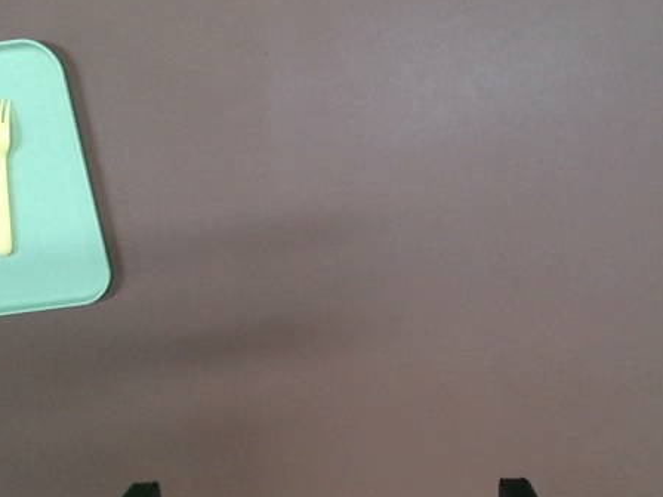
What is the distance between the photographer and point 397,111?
571 mm

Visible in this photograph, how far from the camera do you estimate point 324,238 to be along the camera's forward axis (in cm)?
59.8

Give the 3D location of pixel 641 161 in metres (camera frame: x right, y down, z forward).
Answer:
(0.314, -0.088, 0.562)

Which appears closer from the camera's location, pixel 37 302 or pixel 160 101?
pixel 160 101

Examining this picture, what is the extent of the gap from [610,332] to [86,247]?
0.563 metres

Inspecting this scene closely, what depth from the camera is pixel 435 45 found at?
55.7 centimetres

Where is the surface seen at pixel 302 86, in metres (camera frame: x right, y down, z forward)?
(-0.027, -0.158, 0.573)

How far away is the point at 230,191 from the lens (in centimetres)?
59.6

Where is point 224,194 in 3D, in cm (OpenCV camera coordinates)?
(-10.8, -5.4, 59.7)

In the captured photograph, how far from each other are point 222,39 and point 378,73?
0.503 ft

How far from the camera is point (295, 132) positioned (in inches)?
22.88

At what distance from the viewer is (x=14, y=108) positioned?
0.592 meters

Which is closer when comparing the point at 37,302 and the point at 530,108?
the point at 530,108

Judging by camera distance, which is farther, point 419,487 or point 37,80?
point 419,487

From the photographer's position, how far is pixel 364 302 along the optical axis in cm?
60.8

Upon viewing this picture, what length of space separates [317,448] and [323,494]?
0.060m

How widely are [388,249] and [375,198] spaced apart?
5.4 centimetres

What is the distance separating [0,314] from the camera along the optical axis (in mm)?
633

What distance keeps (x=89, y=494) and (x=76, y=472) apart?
0.103 ft

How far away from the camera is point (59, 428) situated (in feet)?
2.157

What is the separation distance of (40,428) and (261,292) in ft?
0.998
